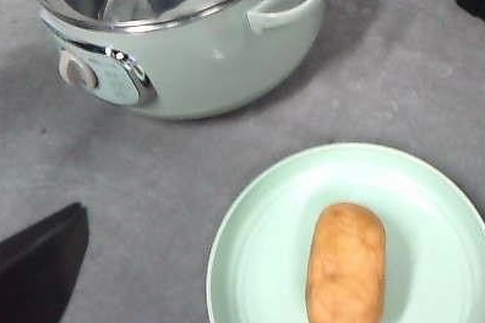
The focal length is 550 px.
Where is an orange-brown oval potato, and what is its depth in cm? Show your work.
Pixel: (344, 295)
Edges: (309, 269), (384, 271)
Apparent size = sqrt((384 - 309)^2 + (271 - 269)^2) = 75 px
Real size ≈ 4.8 cm
Distance from the camera = focal length * real size / apparent size = 550 * 4.8 / 75 = 35.2 cm
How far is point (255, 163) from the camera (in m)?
0.47
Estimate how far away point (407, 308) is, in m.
0.38
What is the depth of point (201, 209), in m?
0.46
